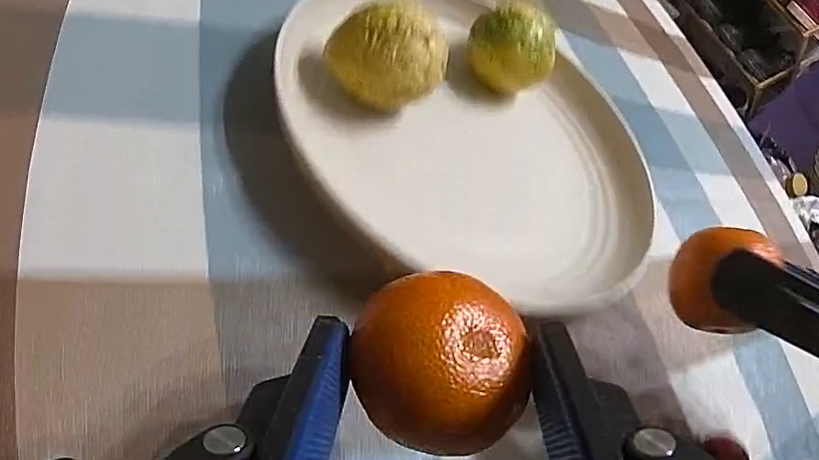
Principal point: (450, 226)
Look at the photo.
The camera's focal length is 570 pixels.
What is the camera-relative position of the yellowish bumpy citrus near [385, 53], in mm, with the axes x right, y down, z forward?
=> (-22, -54, 225)
